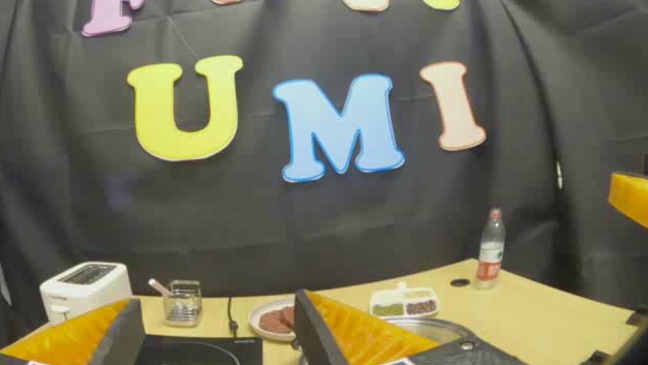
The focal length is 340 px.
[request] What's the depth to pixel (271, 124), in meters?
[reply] 0.92 m.
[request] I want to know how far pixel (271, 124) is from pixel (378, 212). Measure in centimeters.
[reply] About 43 cm apart.
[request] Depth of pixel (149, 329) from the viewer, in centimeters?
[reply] It's about 65 cm away.
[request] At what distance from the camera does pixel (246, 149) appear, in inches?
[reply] Its depth is about 35 in.
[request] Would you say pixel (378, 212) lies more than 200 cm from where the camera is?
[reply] no
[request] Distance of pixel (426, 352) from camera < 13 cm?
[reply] yes
